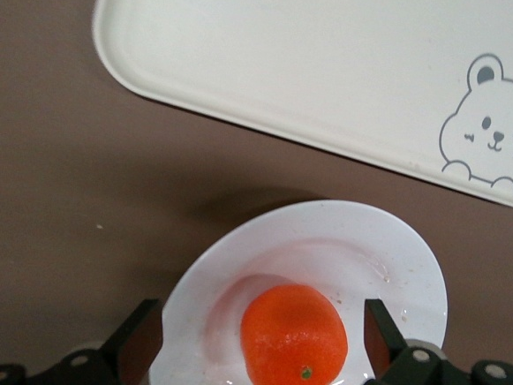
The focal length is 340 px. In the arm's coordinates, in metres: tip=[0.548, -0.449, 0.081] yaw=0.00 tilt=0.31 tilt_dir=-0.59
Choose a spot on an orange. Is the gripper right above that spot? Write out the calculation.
Orange: pixel (293, 331)
Going straight down, the gripper lands at: (243, 246)
Offset right in the image ≈ 0.025 m
Offset up in the image ≈ -0.049 m
Image right, in the arm's axes = (cos(yaw), sin(yaw)) = (cos(0.00), sin(0.00)) = (1.000, 0.000)
Image up, in the arm's axes = (-sin(yaw), cos(yaw)) = (0.000, 1.000)
Move = offset right * image right + offset up * image up = 0.025 * (1.000, 0.000) + (-0.049) * (0.000, 1.000) = (0.025, -0.049) m
New position = tip + move = (0.548, -0.449) + (0.025, -0.049) = (0.573, -0.498) m
Distance to move = sqrt(0.025^2 + (-0.049)^2) = 0.055 m
Lined up (within 0.02 m)? 0.055 >= 0.02, so no
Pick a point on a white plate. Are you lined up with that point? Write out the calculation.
White plate: pixel (346, 248)
Going straight down, the gripper lands at: (243, 246)
Offset right in the image ≈ 0.078 m
Offset up in the image ≈ -0.017 m
Image right, in the arm's axes = (cos(yaw), sin(yaw)) = (cos(0.00), sin(0.00)) = (1.000, 0.000)
Image up, in the arm's axes = (-sin(yaw), cos(yaw)) = (0.000, 1.000)
Move = offset right * image right + offset up * image up = 0.078 * (1.000, 0.000) + (-0.017) * (0.000, 1.000) = (0.078, -0.017) m
New position = tip + move = (0.548, -0.449) + (0.078, -0.017) = (0.626, -0.466) m
Distance to move = sqrt(0.078^2 + (-0.017)^2) = 0.080 m
Lined up (within 0.02 m)? 0.080 >= 0.02, so no
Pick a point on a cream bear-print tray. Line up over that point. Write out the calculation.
Cream bear-print tray: pixel (422, 71)
Going straight down, the gripper lands at: (243, 246)
Offset right in the image ≈ 0.145 m
Offset up in the image ≈ 0.111 m
Image right, in the arm's axes = (cos(yaw), sin(yaw)) = (cos(0.00), sin(0.00)) = (1.000, 0.000)
Image up, in the arm's axes = (-sin(yaw), cos(yaw)) = (0.000, 1.000)
Move = offset right * image right + offset up * image up = 0.145 * (1.000, 0.000) + 0.111 * (0.000, 1.000) = (0.145, 0.111) m
New position = tip + move = (0.548, -0.449) + (0.145, 0.111) = (0.693, -0.338) m
Distance to move = sqrt(0.145^2 + 0.111^2) = 0.183 m
Already lined up (within 0.02 m)? 0.183 >= 0.02, so no
